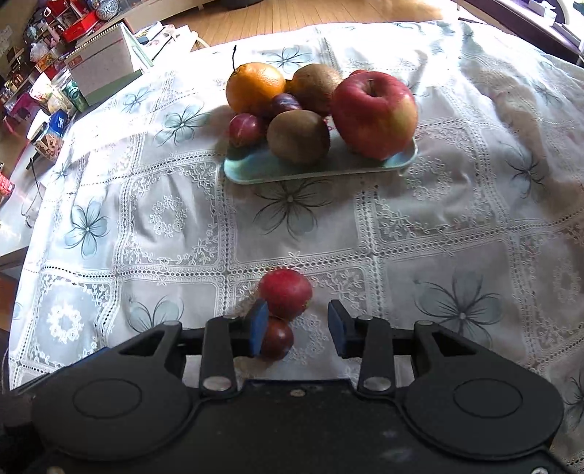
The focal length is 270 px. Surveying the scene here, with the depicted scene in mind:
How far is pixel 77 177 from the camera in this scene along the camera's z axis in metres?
0.30

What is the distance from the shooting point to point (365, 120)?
0.19 metres

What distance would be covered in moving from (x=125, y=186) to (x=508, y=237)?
41.3 cm

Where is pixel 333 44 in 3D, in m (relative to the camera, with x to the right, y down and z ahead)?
(0.052, -0.298, 0.337)

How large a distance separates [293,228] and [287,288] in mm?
63

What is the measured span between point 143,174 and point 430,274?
322 millimetres

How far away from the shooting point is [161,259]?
9.88 inches

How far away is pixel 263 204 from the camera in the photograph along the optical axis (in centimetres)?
25.6

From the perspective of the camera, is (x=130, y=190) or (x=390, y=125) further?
(x=130, y=190)

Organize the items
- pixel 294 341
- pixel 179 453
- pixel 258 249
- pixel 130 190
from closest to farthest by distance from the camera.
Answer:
pixel 179 453 < pixel 294 341 < pixel 258 249 < pixel 130 190

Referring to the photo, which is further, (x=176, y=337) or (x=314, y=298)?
(x=314, y=298)

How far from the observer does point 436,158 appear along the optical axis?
22.6cm

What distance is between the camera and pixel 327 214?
240mm

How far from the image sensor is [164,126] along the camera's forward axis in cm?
30.7

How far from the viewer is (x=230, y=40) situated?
1.27 metres

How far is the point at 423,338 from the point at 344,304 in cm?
13.8

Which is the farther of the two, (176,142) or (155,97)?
(155,97)

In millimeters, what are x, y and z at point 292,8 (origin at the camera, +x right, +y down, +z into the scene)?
(-45, -1598, 1379)

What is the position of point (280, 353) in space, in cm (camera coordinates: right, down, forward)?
(-1.4, 8.7, 19.3)

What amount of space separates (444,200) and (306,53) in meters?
0.30

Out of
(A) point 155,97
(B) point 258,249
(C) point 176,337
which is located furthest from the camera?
(A) point 155,97

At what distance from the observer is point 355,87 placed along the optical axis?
194 millimetres

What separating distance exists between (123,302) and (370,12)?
75.66 inches
